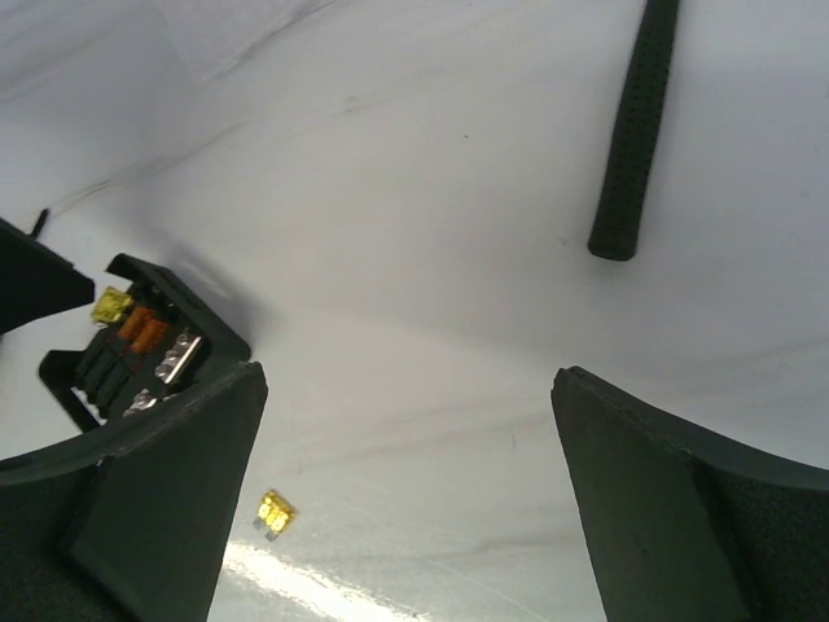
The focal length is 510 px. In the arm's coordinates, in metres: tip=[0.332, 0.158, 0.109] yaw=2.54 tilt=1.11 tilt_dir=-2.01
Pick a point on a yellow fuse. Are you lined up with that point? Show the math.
Yellow fuse: at (113, 303)
Where the gripper would land, going straight down: (469, 393)
Error right in the image ≈ -0.191 m
Error up in the image ≈ 0.050 m
Image right, in the arm's axes = (cos(yaw), sin(yaw)) = (cos(2.54), sin(2.54)) = (-0.824, 0.566)
Image up, in the arm's axes = (-sin(yaw), cos(yaw)) = (-0.566, -0.824)
Move = error right * image right + error up * image up = -0.191 * (-0.824, 0.566) + 0.050 * (-0.566, -0.824) = (0.129, -0.149) m
New position = tip + move = (0.332, 0.158) + (0.129, -0.149) = (0.461, 0.009) m
Length of the move = sqrt(0.129^2 + (-0.149)^2) = 0.197 m
Lined up (within 0.02 m)? 0.197 >= 0.02, so no
